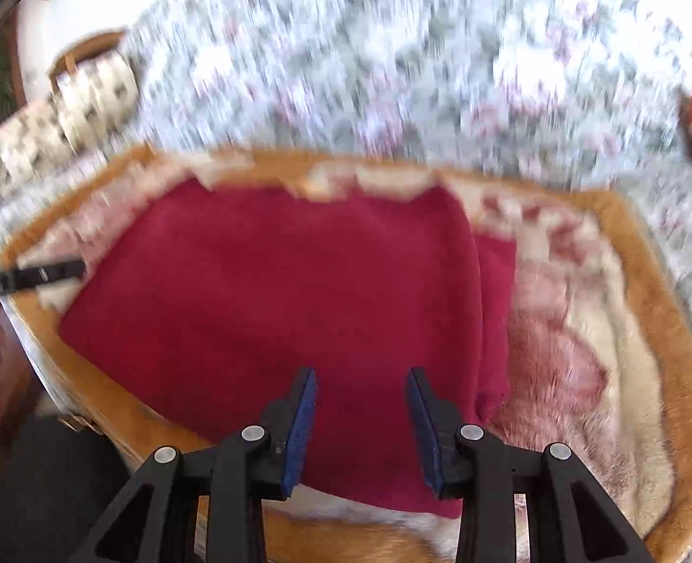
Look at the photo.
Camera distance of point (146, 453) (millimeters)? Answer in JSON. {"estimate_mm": 148}
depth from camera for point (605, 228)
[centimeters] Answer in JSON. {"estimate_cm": 25.7}
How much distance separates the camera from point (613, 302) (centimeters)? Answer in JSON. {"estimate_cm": 18.6}
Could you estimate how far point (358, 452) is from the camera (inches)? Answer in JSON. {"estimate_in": 5.0}
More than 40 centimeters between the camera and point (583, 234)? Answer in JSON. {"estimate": false}
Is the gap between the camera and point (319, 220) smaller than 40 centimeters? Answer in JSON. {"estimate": true}
